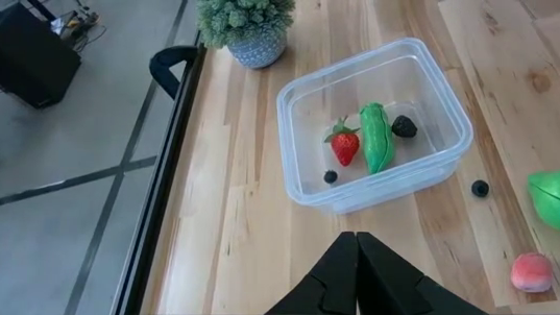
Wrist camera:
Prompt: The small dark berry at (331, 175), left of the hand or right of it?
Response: left

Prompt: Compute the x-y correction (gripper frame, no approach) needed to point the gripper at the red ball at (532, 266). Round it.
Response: 6 in right, 3 in down

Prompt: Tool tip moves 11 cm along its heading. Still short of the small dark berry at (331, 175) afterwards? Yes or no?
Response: yes

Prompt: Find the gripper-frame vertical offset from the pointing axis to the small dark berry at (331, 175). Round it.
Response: 2 in down

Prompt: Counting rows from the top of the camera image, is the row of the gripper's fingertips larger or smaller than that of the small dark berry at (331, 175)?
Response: larger

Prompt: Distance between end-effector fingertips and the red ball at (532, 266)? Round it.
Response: approx. 8 in

